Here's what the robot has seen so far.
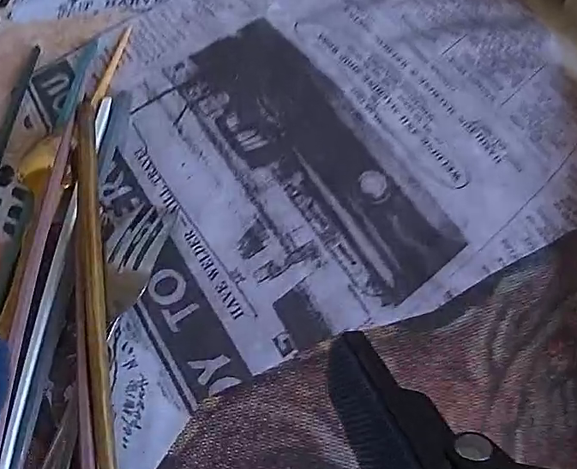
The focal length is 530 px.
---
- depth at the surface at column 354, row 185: 10 in
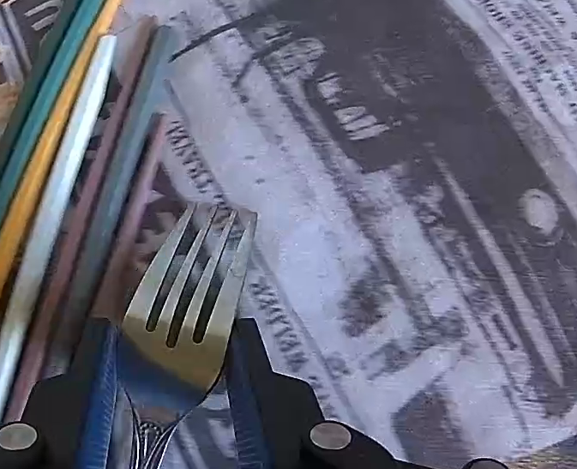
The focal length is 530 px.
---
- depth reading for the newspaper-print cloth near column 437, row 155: 6 in
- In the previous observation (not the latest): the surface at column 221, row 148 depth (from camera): 10 in
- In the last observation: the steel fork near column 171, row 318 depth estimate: 5 in
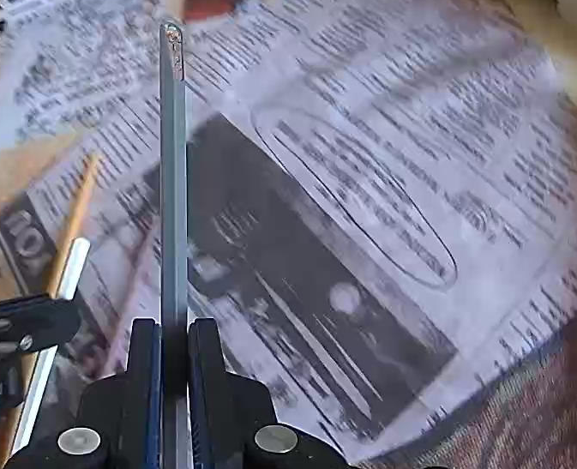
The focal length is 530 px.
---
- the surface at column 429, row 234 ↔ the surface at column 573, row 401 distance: 4 in
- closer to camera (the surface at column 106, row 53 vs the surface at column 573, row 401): the surface at column 573, row 401
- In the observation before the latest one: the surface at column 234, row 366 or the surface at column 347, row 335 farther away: the surface at column 347, row 335
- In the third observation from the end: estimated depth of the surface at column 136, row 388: 8 in
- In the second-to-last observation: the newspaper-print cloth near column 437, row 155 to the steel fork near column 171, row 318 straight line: 4 in
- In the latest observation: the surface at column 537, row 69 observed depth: 10 in
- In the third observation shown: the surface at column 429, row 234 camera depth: 9 in
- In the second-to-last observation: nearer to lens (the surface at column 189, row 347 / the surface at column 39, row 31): the surface at column 189, row 347
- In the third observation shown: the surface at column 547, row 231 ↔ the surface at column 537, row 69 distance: 4 in
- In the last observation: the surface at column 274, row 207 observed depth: 10 in
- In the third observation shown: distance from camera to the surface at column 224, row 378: 4 in
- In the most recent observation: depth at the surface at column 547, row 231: 9 in
